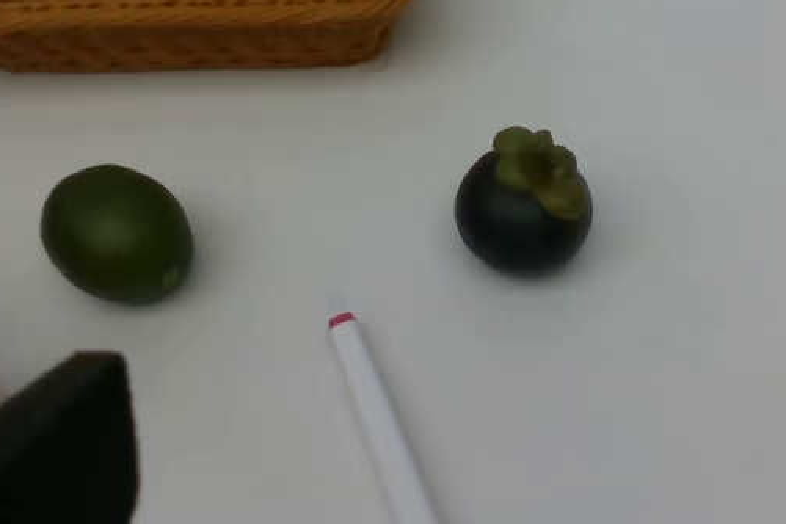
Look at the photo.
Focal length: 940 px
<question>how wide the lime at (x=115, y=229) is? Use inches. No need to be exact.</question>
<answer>3</answer>
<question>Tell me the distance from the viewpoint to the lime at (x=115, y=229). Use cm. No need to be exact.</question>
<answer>41</answer>
